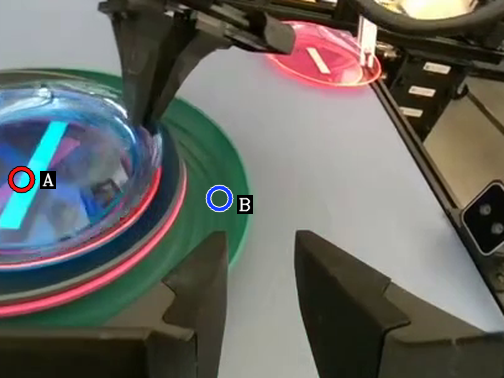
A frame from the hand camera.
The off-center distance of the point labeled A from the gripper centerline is 131 millimetres to the left.
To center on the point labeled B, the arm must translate left.
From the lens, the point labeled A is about 239 millimetres away.
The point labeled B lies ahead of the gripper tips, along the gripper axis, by 150 millimetres.
